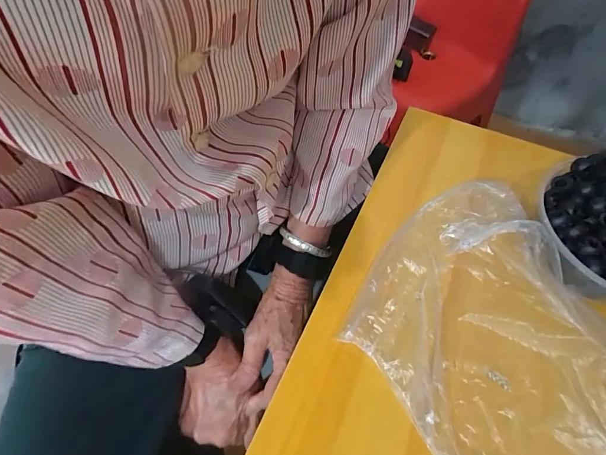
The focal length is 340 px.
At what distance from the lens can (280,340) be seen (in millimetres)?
329

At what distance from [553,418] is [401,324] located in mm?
124

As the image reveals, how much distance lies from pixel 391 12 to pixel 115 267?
268 millimetres

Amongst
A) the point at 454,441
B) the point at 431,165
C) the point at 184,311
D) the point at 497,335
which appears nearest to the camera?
the point at 454,441

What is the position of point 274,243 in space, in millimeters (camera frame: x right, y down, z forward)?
(-28, 16, 359)

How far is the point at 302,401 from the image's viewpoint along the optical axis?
24.8 cm

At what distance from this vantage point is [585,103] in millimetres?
877

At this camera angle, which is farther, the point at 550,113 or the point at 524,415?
the point at 550,113

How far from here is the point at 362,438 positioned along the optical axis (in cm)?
23.2

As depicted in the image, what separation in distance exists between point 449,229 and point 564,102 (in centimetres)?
93.0

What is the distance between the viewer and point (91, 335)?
9.15 inches

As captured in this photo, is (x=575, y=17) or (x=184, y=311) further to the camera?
(x=575, y=17)

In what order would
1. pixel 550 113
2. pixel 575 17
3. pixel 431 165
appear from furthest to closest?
pixel 550 113 > pixel 575 17 > pixel 431 165

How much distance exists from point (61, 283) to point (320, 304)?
0.174 metres

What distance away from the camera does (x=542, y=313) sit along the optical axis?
256mm

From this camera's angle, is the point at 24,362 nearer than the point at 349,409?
No

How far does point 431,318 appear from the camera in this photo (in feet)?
0.883

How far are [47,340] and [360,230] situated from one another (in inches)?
9.35

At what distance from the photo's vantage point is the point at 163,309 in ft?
0.927

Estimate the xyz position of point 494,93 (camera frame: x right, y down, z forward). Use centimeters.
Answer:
(50.2, -35.2, 83.7)

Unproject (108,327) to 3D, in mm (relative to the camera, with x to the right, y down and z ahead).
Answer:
(-127, 66, 240)

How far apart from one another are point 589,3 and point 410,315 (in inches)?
38.96

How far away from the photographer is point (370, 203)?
0.339 m
